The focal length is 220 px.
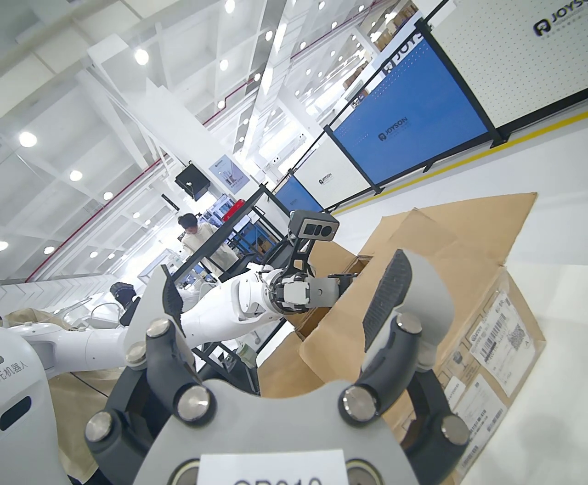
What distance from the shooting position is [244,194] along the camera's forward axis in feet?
14.165

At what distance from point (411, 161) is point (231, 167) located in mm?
3154

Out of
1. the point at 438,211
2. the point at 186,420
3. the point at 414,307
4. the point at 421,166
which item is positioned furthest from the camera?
the point at 421,166

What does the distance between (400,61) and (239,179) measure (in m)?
3.187

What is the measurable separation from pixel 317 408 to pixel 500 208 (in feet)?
1.289

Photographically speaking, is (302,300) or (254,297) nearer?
(302,300)

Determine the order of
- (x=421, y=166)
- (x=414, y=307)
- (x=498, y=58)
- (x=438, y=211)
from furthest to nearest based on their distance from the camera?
1. (x=421, y=166)
2. (x=498, y=58)
3. (x=438, y=211)
4. (x=414, y=307)

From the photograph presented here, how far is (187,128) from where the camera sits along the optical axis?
4167 mm

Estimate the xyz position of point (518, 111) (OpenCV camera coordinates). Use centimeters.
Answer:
(179.8, -104.0, 153.2)

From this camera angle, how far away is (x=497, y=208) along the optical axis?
303 millimetres

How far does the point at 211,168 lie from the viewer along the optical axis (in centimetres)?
423.7

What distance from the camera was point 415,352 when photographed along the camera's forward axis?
7.3cm

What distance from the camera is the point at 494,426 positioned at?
252 mm

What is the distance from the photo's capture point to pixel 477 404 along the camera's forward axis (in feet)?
0.787

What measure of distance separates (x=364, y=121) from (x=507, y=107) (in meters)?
1.265

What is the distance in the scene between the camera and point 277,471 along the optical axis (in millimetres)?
55

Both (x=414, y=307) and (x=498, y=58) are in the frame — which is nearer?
(x=414, y=307)

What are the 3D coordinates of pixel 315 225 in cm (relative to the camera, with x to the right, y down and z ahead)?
(4.0, -2.5, 31.5)

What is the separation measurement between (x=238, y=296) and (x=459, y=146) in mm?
2579

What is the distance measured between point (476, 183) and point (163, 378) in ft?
7.348

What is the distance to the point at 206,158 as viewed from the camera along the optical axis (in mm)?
4230

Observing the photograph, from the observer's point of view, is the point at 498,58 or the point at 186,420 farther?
the point at 498,58

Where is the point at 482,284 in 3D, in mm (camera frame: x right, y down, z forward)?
(220, 45, 240)
